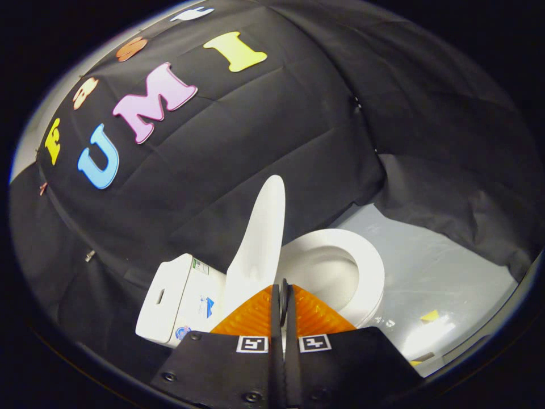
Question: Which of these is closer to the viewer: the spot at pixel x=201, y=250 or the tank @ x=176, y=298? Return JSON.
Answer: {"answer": "tank @ x=176, y=298"}

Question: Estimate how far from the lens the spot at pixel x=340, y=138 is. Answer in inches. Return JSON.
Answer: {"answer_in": 29.9}

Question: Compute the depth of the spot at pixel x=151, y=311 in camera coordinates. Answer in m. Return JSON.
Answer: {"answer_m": 0.355}

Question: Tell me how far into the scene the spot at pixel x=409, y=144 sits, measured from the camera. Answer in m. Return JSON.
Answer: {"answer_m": 0.586}

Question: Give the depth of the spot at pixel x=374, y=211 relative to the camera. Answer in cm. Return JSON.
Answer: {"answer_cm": 103.1}

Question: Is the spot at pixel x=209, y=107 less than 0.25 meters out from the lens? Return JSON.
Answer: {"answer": false}

